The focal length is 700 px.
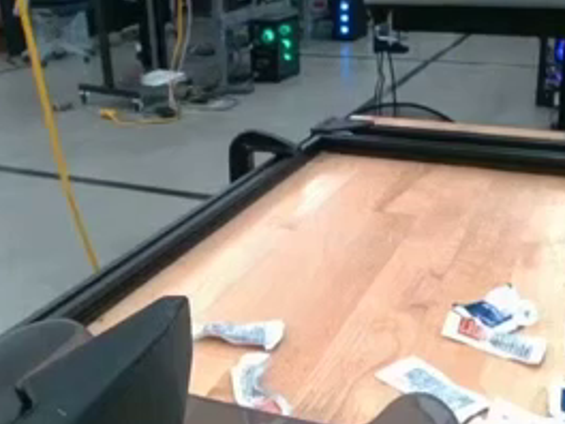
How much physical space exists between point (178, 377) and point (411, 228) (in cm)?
51.6

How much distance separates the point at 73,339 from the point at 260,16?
468.0 centimetres

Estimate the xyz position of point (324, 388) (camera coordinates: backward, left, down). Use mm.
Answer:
(-392, -24, 99)

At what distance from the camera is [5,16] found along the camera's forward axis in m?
5.743

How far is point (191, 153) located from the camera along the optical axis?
362.3 centimetres

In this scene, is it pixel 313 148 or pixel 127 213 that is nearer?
pixel 313 148

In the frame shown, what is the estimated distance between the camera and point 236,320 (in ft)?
1.531

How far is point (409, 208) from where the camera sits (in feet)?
2.090

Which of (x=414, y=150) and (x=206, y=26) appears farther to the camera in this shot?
(x=206, y=26)

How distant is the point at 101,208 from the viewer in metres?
2.964

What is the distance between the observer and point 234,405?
1.237 feet

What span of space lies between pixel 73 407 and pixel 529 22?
115.5 centimetres

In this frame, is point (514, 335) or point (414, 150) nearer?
point (514, 335)

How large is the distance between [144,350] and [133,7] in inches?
195.22

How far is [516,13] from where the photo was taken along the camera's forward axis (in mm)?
1097

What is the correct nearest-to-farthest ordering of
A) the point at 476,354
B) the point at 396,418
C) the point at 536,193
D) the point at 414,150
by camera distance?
1. the point at 396,418
2. the point at 476,354
3. the point at 536,193
4. the point at 414,150

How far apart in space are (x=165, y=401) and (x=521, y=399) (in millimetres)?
326

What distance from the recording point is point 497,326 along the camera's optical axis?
1.455 feet

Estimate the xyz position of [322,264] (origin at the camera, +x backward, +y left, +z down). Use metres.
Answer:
(-0.539, -0.031, 0.040)

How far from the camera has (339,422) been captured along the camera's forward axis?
0.364 metres

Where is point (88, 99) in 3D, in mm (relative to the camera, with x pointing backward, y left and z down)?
(-4758, 1311, -767)

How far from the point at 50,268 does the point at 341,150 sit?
1891 millimetres

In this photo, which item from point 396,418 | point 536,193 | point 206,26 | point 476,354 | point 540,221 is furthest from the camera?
point 206,26
